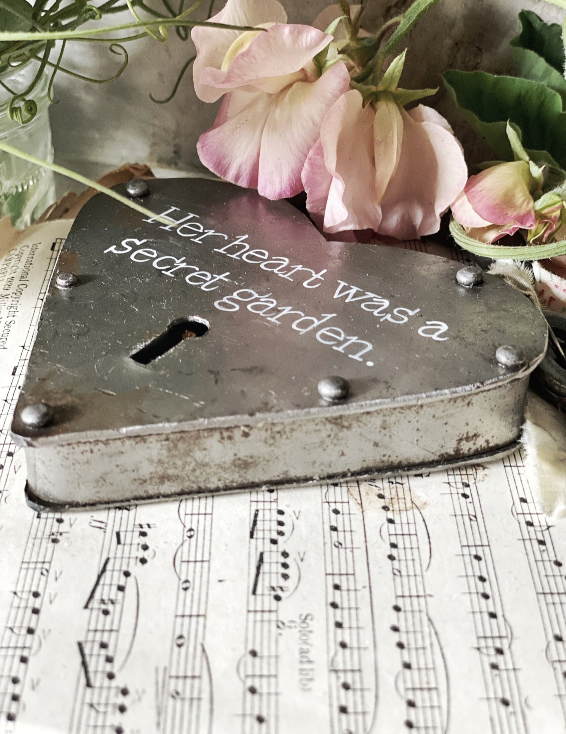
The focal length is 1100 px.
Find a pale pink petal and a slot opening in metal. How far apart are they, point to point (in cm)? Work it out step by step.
Pale pink petal: pixel (270, 134), depth ≈ 28.4 cm
Slot opening in metal: pixel (171, 338), depth ≈ 26.3 cm
Gap in the image plane ≈ 5.8 cm
Depth gap = 28.4 - 26.3 = 2.1 cm
Total distance = √(gap in the image plane² + depth gap²) = √(5.8² + 2.1²) = 6.2 cm
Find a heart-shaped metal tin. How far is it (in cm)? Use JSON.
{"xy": [258, 355], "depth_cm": 25.0}
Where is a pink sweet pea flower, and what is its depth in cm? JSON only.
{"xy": [383, 169], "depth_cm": 27.9}
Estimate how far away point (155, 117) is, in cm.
34.7
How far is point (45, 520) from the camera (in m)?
0.247
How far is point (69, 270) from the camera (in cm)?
27.4
